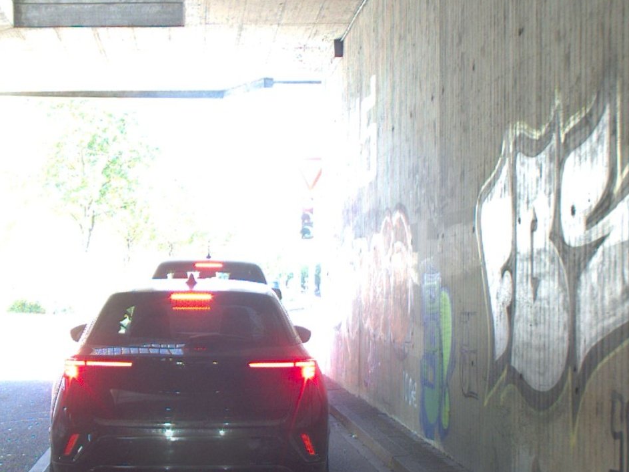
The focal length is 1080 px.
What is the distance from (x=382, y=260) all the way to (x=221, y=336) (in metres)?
6.40

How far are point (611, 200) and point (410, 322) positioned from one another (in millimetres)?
5439

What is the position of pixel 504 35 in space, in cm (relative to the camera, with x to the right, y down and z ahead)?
(136, -136, 789)

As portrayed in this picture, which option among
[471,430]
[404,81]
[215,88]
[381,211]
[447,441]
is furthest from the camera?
[215,88]

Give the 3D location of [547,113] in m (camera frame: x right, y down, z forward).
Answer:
(1.47, -0.73, 6.96)

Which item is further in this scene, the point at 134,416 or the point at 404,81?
the point at 404,81

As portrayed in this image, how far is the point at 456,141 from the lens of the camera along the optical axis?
30.4 ft

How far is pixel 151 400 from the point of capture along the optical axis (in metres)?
6.43

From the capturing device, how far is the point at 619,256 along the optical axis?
5.75m

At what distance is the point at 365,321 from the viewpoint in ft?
45.5

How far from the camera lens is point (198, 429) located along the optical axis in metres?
6.27

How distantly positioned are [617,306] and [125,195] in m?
56.9

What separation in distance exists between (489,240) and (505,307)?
0.58 m

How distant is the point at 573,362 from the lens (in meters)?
6.40

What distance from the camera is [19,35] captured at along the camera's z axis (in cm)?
1491

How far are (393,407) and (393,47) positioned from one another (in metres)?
3.80

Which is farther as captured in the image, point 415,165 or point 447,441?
point 415,165

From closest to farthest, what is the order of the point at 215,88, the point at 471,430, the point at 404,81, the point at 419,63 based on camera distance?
1. the point at 471,430
2. the point at 419,63
3. the point at 404,81
4. the point at 215,88

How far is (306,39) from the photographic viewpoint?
52.1 feet

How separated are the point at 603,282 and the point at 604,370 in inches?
18.0

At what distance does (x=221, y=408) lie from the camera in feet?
20.6

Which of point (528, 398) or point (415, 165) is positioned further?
point (415, 165)

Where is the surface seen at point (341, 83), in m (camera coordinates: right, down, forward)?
(0.39, -2.16, 16.28)
